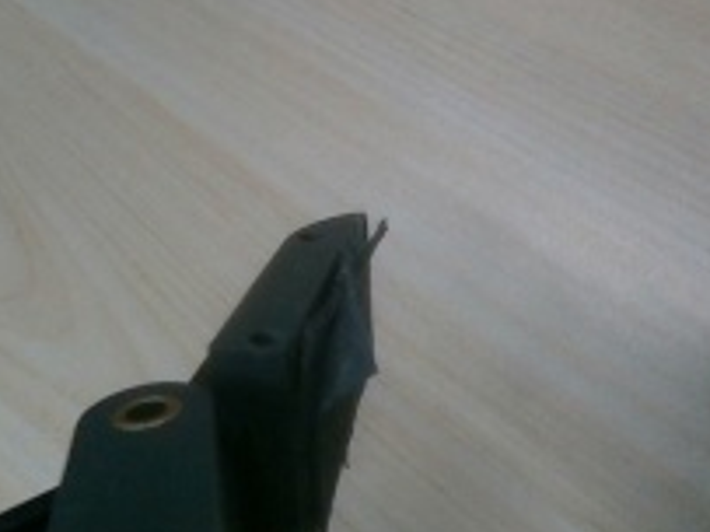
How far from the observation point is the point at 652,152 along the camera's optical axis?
131 mm

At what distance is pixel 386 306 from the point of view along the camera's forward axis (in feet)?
0.458

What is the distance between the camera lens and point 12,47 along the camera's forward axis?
0.203 meters

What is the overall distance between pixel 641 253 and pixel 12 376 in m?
0.123

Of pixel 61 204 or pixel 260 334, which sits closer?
pixel 260 334

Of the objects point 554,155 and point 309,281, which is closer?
point 309,281

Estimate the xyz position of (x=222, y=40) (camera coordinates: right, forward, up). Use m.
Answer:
(-0.030, 0.179, 0.052)

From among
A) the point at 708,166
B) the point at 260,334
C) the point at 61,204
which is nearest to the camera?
the point at 260,334

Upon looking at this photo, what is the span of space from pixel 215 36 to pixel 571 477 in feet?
0.411

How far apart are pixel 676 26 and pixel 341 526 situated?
0.362ft

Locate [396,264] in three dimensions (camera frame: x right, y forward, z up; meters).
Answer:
(0.008, 0.142, 0.000)

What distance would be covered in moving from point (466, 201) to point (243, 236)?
0.045 meters

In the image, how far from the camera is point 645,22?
14.1 centimetres

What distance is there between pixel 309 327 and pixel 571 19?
0.341 feet

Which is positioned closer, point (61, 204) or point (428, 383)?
point (428, 383)

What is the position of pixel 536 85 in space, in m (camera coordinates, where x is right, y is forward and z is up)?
(0.036, 0.145, 0.036)

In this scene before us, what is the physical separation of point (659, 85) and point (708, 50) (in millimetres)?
12

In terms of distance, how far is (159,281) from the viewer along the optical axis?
15.9 cm

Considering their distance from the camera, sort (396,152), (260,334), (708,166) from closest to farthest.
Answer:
(260,334) → (708,166) → (396,152)

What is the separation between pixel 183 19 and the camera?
186 millimetres

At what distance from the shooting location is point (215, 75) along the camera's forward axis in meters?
0.176

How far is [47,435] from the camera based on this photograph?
155 millimetres

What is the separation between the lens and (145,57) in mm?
185
